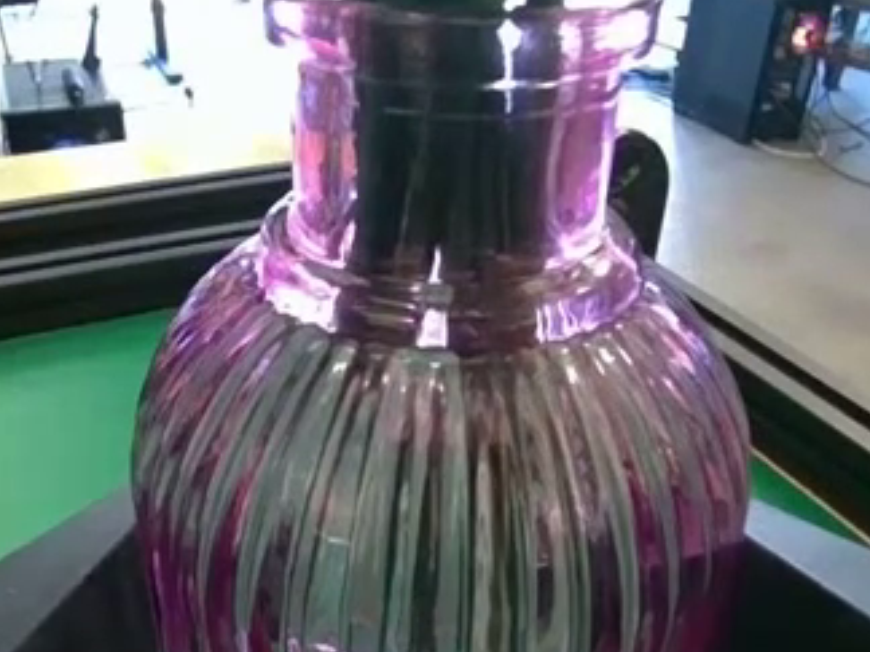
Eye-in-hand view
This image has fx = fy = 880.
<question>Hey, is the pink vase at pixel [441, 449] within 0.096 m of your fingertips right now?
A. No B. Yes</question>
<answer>B.</answer>
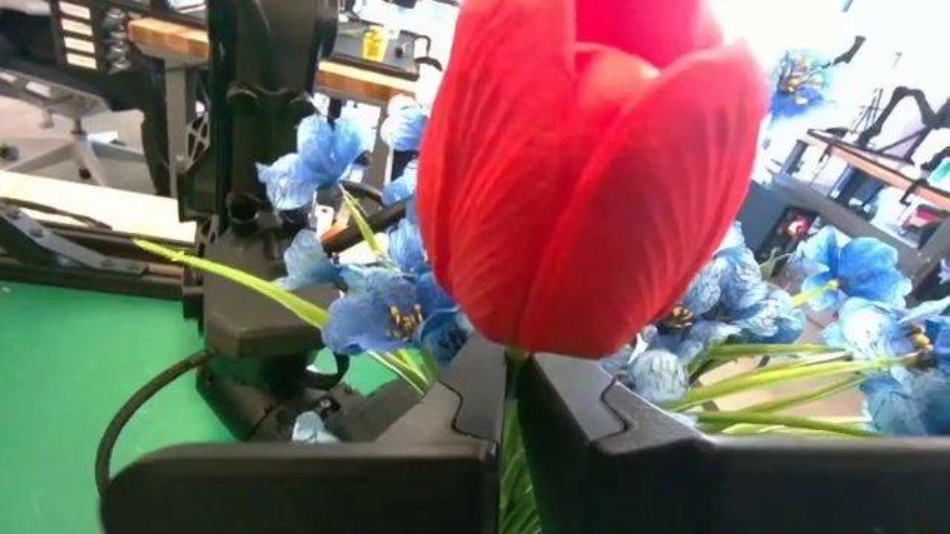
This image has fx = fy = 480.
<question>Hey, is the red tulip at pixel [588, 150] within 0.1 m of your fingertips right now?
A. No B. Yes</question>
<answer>B.</answer>
